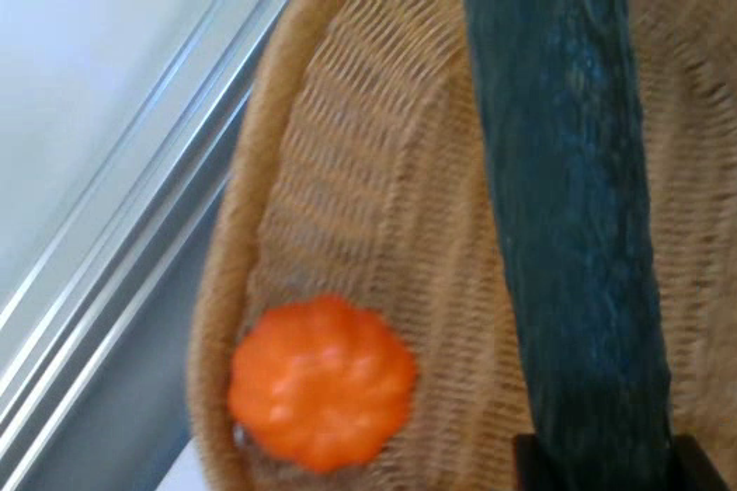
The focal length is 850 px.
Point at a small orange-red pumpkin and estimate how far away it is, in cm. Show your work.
Pixel: (324, 379)
Endpoints: (263, 449), (381, 316)
Size in pixels = √((381 − 263)² + (449 − 316)²) = 178 px
Physical size ≈ 7.9 cm
Distance = focal length × physical size ÷ size in pixels = 850 × 7.9 ÷ 178 = 37.7 cm
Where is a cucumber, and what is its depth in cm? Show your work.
Pixel: (576, 267)
Endpoints: (515, 315), (657, 296)
Size in pixels = √((657 − 515)² + (315 − 296)²) = 143 px
Physical size ≈ 2.7 cm
Distance = focal length × physical size ÷ size in pixels = 850 × 2.7 ÷ 143 = 16.0 cm
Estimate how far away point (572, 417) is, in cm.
16.2
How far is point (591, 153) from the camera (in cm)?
15.1
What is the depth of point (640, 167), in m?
0.16
